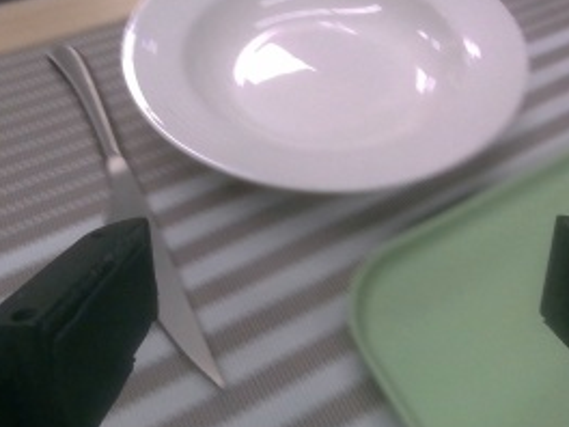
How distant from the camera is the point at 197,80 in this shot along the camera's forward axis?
249 mm

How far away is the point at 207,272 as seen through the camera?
208mm

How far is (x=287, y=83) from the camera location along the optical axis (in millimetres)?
267

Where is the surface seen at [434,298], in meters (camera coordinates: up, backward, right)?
(-0.036, -0.195, 0.063)

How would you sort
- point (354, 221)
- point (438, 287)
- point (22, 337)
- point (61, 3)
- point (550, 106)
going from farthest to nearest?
point (61, 3) > point (550, 106) > point (354, 221) > point (438, 287) > point (22, 337)

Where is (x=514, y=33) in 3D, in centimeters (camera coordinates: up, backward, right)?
(9.7, -24.6, 12.4)

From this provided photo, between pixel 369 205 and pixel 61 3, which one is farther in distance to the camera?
pixel 61 3

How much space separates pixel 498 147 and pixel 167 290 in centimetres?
18.3

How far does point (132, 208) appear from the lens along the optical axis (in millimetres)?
227

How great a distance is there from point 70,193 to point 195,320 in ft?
0.316

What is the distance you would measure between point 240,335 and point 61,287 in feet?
0.430

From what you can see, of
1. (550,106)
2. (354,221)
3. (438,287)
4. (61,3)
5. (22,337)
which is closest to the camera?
(22,337)

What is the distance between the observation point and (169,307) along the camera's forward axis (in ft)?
0.649

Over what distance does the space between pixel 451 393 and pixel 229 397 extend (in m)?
0.084

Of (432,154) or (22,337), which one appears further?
(432,154)

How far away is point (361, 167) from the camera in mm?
203

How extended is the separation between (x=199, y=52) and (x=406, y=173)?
0.139 m

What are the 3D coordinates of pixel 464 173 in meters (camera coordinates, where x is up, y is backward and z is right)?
(0.020, -0.235, 0.092)

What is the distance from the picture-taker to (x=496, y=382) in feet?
0.580

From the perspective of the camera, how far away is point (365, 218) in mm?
222

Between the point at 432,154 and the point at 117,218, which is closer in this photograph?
the point at 432,154

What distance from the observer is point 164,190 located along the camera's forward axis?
9.22 inches

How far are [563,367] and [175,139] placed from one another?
186 millimetres
